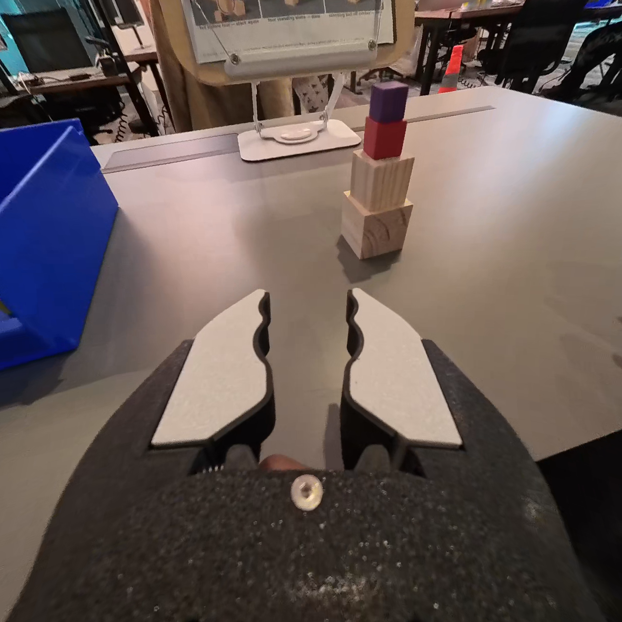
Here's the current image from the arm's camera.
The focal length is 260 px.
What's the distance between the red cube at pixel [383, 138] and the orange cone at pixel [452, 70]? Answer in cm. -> About 184.1cm
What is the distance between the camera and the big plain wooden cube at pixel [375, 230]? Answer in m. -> About 0.250m
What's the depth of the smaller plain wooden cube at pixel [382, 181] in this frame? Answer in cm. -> About 22.1cm
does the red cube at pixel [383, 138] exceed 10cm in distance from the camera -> Yes
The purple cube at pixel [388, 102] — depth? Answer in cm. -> About 19.1cm
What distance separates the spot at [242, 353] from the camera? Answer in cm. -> About 8.6cm
